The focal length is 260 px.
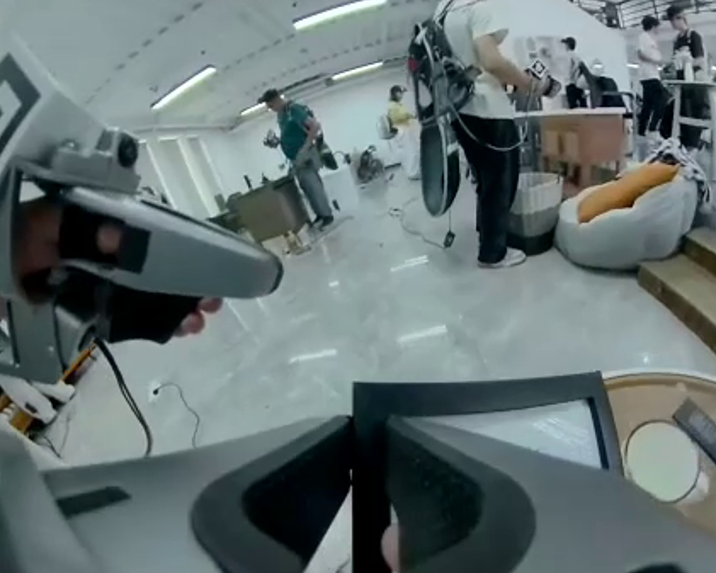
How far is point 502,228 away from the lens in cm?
118.5

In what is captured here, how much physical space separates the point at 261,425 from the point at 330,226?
2.55 meters

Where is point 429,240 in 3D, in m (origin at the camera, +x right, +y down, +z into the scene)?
(0.546, -0.357, 1.906)

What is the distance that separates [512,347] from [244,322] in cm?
164.5

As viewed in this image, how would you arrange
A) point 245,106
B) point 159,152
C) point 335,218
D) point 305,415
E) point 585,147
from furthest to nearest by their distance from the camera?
point 245,106
point 159,152
point 335,218
point 585,147
point 305,415

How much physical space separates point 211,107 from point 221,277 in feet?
22.82

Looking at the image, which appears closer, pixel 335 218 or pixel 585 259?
pixel 585 259

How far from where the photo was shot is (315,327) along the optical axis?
55.25 inches

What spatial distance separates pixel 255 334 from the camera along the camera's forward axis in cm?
153.9

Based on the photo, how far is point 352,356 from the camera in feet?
3.67

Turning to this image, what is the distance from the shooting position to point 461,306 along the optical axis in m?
1.16

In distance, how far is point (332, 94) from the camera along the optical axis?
513.1 cm

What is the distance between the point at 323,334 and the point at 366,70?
6.22 metres

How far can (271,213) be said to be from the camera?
2623 mm

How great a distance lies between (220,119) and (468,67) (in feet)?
22.70

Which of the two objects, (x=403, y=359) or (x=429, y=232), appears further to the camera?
(x=429, y=232)

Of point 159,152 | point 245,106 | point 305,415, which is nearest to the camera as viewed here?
point 305,415

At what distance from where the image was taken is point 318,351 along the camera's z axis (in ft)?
4.02

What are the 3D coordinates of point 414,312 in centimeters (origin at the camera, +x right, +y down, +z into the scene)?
(27.9, 12.7, 124.7)

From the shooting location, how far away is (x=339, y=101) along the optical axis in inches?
204.48

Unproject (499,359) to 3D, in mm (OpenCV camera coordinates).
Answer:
(523, 271, 848)

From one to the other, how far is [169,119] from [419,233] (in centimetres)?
591.2

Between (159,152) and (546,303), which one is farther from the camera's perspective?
(159,152)
